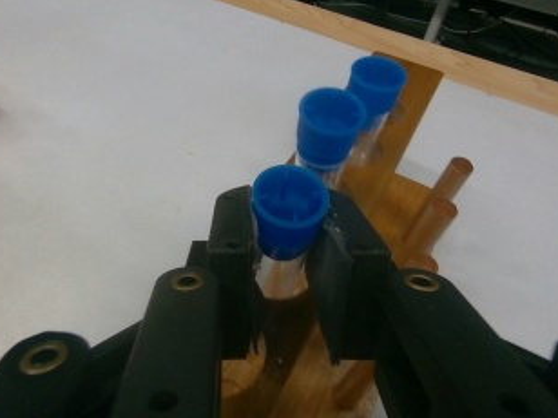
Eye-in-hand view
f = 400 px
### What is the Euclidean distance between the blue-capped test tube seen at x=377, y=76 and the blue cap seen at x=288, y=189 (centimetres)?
5.8 centimetres

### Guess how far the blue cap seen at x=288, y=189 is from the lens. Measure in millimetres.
83 millimetres

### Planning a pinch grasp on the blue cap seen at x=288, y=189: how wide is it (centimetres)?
1.4 centimetres

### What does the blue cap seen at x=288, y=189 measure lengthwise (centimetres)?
2.1 centimetres

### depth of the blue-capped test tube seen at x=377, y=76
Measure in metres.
0.118 metres

